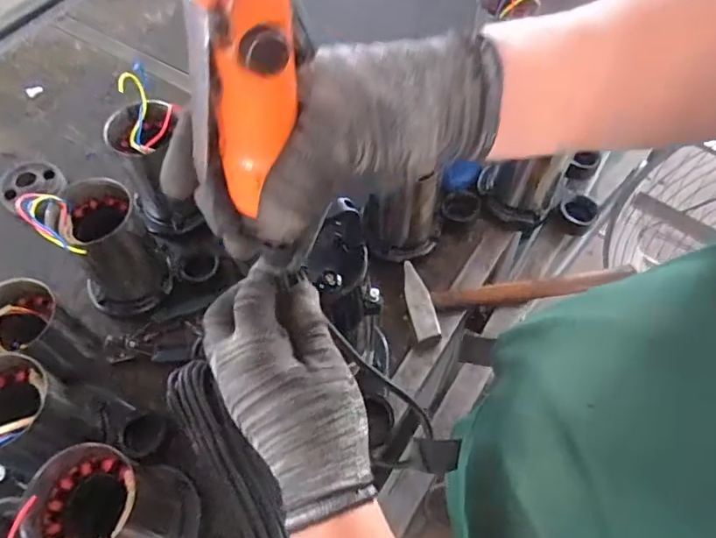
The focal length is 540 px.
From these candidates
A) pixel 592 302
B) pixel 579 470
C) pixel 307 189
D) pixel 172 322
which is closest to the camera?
pixel 307 189

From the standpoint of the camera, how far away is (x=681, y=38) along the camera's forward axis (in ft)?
1.063

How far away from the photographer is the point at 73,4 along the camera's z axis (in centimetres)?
103.1

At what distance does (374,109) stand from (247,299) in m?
0.157

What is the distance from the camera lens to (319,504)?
315 mm

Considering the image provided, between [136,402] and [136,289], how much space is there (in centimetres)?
14.2

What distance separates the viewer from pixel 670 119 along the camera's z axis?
344mm

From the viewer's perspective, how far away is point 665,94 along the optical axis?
0.338 metres

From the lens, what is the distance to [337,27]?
1.240m

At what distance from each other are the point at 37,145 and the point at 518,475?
0.886 metres

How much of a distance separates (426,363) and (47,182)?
2.067 ft

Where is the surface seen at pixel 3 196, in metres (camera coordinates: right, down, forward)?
(-0.531, -0.108, 0.813)

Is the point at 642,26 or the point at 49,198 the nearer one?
the point at 642,26

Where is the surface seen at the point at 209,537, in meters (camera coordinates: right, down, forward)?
(-0.156, 0.282, 0.570)

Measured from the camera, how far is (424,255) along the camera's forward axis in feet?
2.469

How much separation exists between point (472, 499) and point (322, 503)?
0.113 m

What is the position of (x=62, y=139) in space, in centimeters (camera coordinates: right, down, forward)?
(-48.5, -21.2, 89.1)

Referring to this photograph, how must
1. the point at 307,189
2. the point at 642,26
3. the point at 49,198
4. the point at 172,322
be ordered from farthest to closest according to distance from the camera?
the point at 172,322
the point at 49,198
the point at 642,26
the point at 307,189

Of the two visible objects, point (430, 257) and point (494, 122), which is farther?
point (430, 257)

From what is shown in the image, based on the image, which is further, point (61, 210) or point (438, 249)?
point (438, 249)

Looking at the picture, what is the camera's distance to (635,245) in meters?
1.008

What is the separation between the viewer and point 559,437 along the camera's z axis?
0.300 metres

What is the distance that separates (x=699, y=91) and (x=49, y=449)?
0.640 metres
